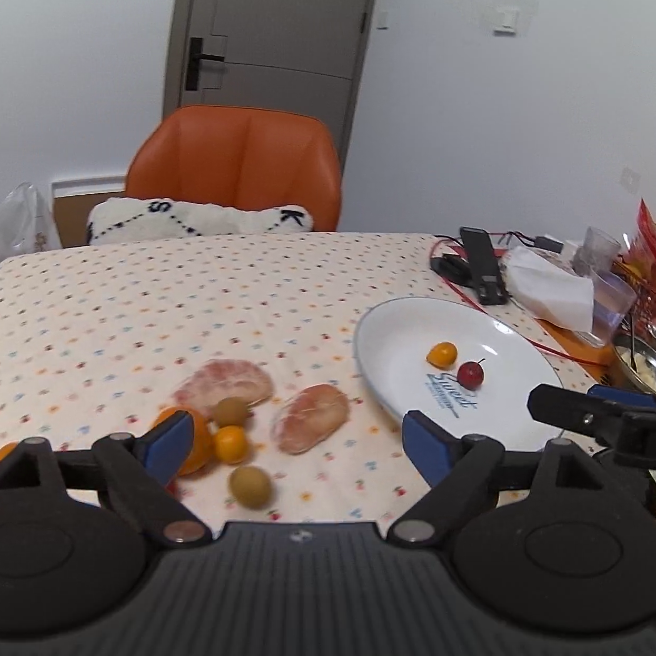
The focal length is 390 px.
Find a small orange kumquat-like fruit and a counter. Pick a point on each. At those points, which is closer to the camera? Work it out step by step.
Small orange kumquat-like fruit: at (230, 445), depth ≈ 23.9 cm
Counter: at (103, 340), depth ≈ 32.6 cm
Comparison: 23.9 < 32.6
Closer to the camera: small orange kumquat-like fruit
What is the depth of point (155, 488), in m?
0.073
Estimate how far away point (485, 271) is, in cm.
50.4
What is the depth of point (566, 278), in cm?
45.2
